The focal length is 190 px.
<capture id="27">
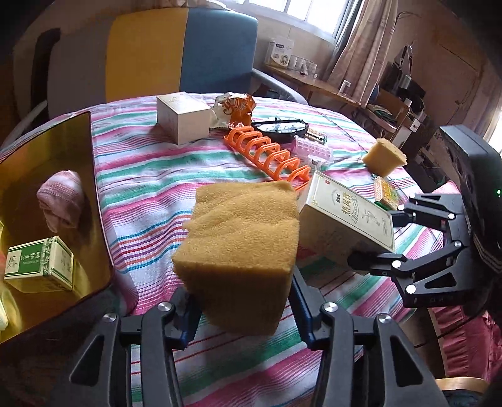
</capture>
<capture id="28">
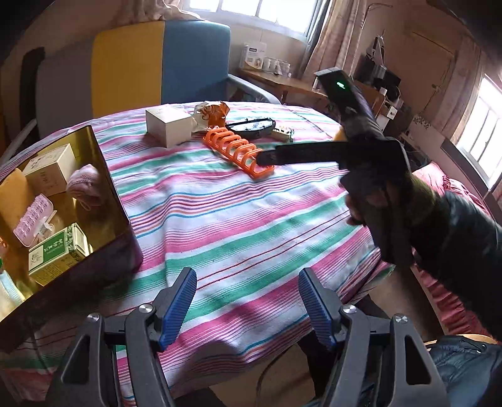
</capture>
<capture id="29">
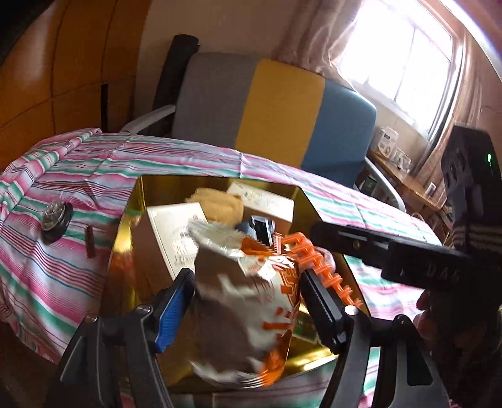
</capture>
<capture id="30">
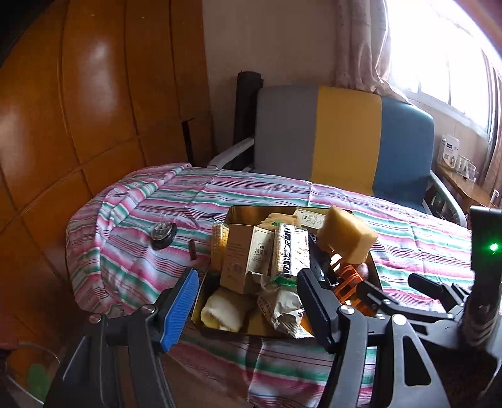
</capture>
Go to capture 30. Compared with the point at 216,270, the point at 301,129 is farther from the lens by sixty-nine centimetres.
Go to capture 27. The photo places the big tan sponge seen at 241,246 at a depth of eight centimetres.
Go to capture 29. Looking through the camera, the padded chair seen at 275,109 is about eighty-six centimetres away.
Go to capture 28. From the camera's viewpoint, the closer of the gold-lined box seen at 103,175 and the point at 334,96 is the point at 334,96.
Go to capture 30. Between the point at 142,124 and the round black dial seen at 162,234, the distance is eighty-three centimetres.
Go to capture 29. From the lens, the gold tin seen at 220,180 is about thirty centimetres away.
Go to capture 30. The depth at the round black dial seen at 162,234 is forty-one centimetres.
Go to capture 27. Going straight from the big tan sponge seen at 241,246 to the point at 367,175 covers thirty-six centimetres.
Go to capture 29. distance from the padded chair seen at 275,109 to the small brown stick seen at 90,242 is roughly ninety-six centimetres
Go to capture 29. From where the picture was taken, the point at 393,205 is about sixty-eight centimetres away.
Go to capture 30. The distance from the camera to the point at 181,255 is thirty-eight centimetres.
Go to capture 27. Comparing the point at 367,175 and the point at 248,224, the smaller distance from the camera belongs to the point at 248,224.
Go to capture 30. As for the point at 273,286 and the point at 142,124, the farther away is the point at 142,124.
